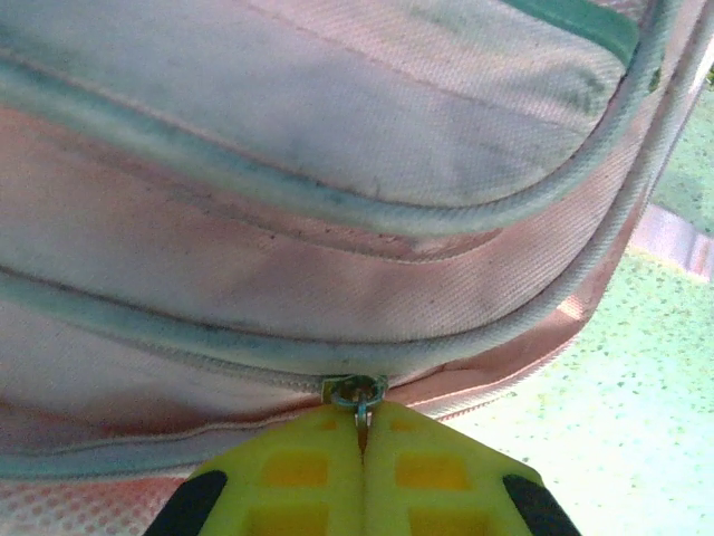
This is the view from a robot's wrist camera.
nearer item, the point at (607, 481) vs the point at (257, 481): the point at (257, 481)
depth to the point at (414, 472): 0.066 metres
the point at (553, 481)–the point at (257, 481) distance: 0.226 metres
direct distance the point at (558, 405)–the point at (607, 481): 0.058 metres
